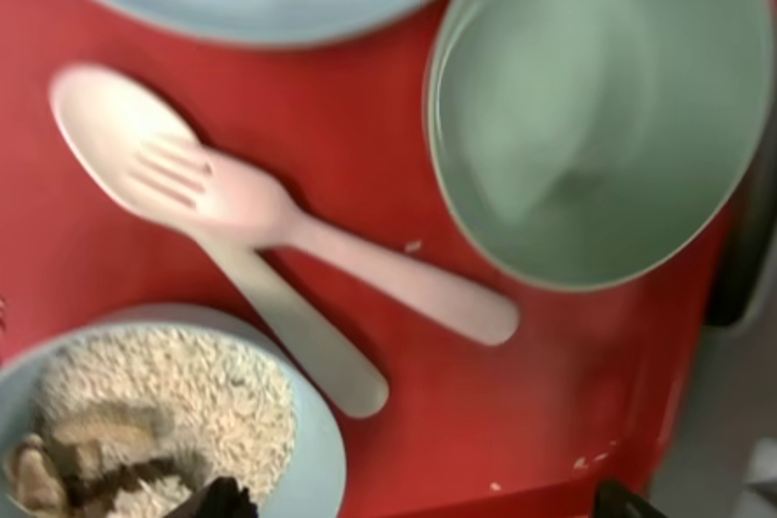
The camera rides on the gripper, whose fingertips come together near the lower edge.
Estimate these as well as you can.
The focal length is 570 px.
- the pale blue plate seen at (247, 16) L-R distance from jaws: 5 cm to the left
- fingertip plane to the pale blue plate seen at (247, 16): 12 cm
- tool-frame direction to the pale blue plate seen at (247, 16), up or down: up
